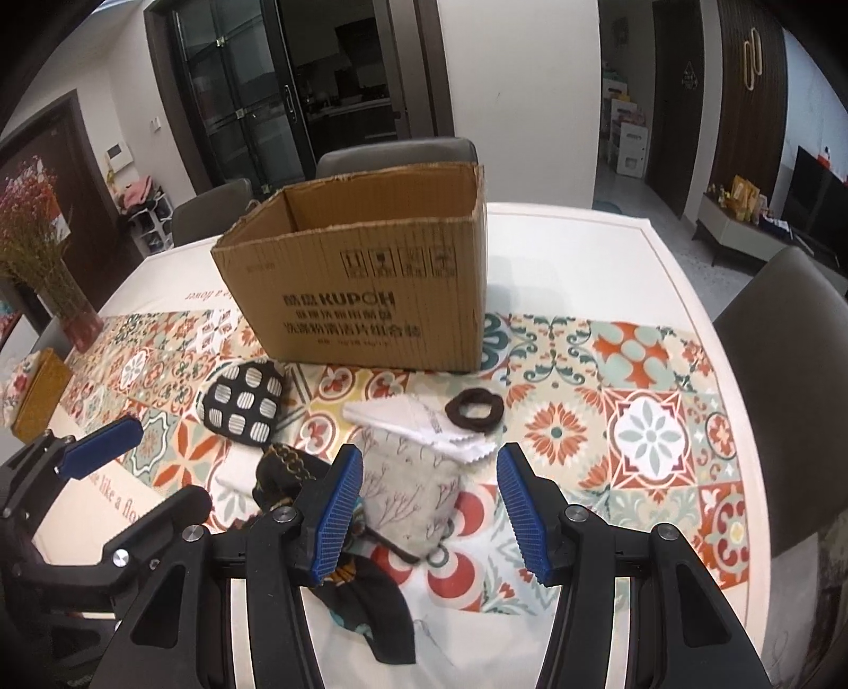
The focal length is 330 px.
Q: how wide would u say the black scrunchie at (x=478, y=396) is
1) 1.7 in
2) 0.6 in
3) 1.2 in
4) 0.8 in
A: 1)
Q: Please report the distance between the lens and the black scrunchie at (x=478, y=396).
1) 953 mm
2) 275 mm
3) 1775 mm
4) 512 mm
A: 2)
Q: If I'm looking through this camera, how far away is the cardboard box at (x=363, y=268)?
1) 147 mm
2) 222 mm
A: 2)
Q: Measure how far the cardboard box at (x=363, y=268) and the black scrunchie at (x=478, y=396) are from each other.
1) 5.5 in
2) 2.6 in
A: 1)
